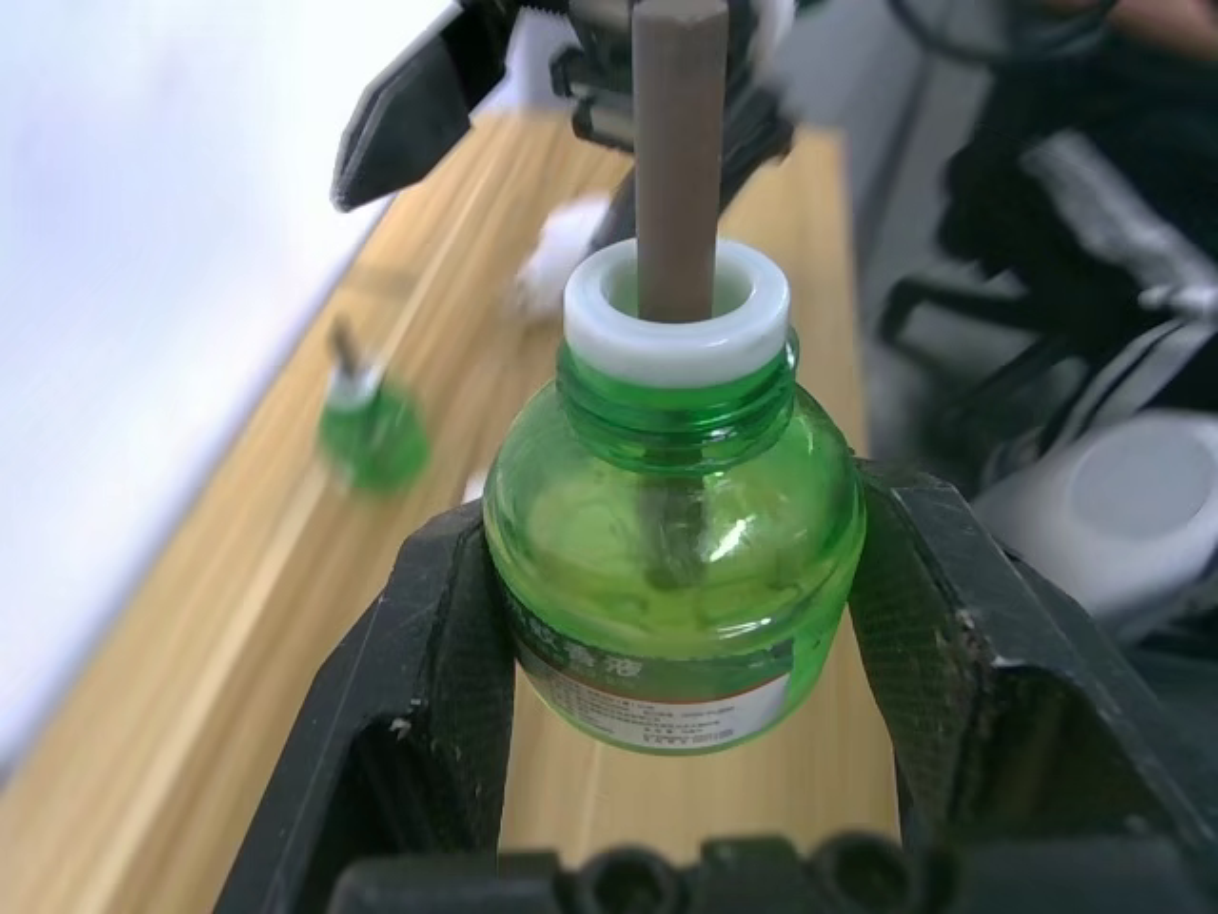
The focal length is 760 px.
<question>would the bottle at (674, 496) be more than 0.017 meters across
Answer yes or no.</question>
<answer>Yes.</answer>
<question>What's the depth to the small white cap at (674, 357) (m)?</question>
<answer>0.064 meters.</answer>
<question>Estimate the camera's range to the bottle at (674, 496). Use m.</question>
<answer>0.072 meters.</answer>
